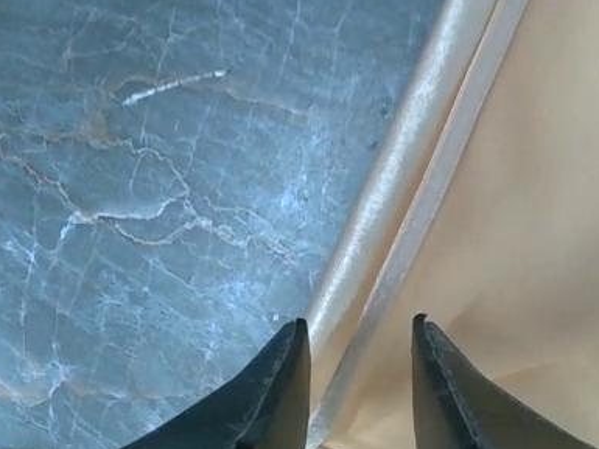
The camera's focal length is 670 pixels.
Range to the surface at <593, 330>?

Around 16.1 cm

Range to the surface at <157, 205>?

Around 20.4 cm

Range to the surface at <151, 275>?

Around 20.6 cm

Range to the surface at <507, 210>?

Around 16.8 cm

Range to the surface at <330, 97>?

Around 18.5 cm

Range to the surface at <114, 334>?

Around 21.1 cm

